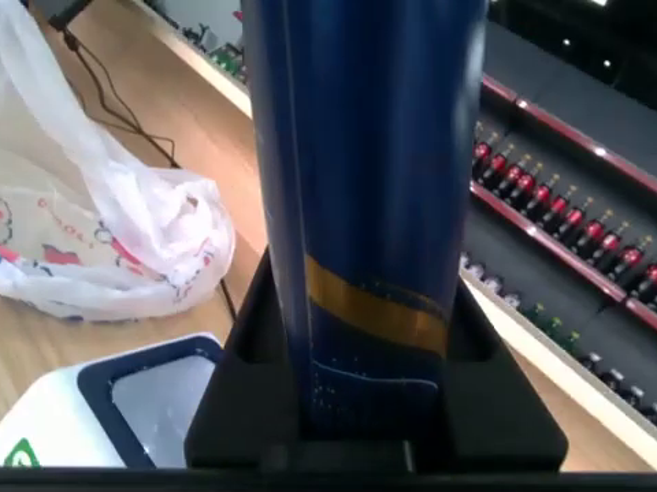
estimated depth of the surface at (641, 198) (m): 1.85
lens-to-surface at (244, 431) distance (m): 0.07
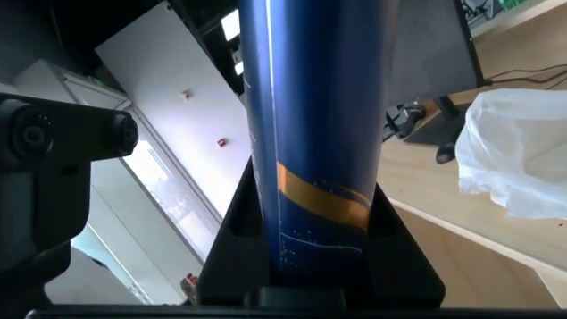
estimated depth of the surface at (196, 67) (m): 3.95
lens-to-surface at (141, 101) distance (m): 3.97
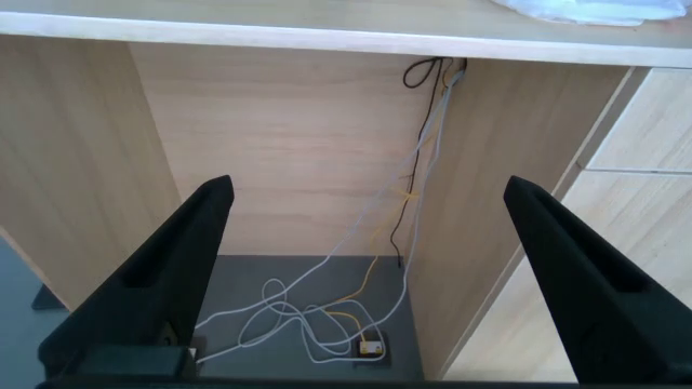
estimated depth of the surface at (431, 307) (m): 1.02
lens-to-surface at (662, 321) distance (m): 0.07
